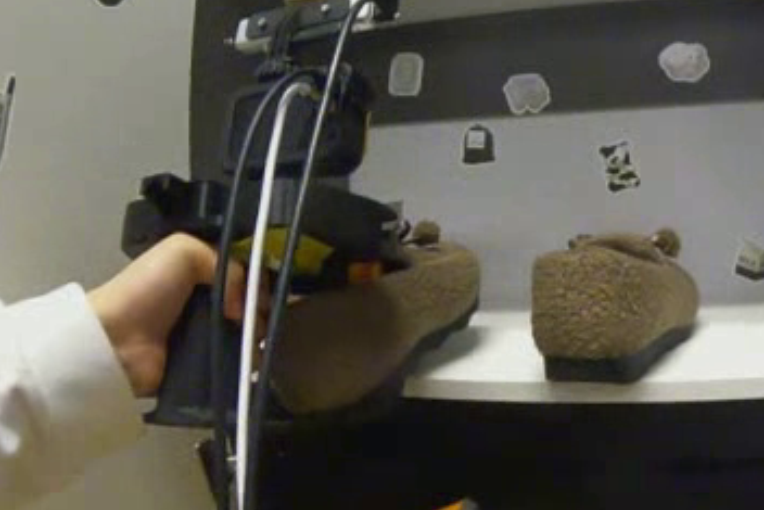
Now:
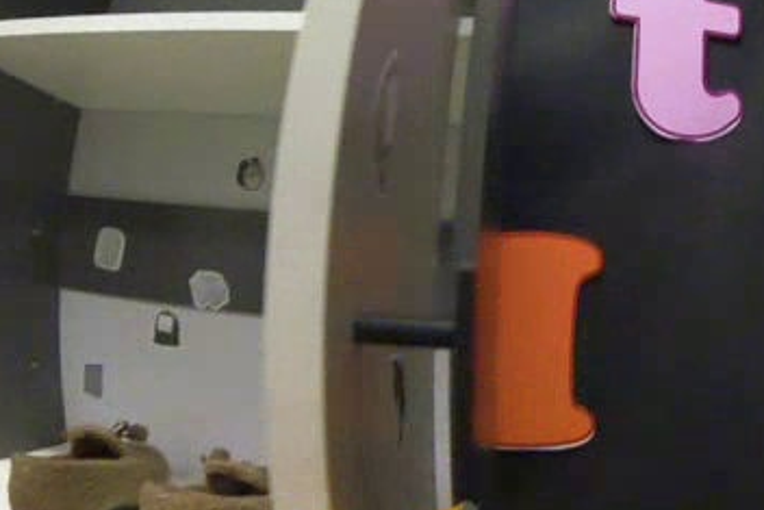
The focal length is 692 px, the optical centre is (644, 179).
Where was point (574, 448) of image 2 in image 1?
out of view
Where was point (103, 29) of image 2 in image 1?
out of view
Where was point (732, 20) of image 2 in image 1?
out of view
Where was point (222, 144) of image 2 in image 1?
out of view
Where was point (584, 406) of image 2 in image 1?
out of view
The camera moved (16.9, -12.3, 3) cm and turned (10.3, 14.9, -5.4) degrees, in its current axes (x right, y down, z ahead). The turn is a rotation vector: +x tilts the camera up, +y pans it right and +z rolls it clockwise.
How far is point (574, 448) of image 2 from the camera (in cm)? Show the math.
Match in image 1: out of view, so can't triangulate
Estimated depth ≈ 78.8 cm
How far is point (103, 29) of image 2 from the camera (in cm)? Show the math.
Match in image 1: out of view, so can't triangulate
Estimated depth ≈ 39.3 cm
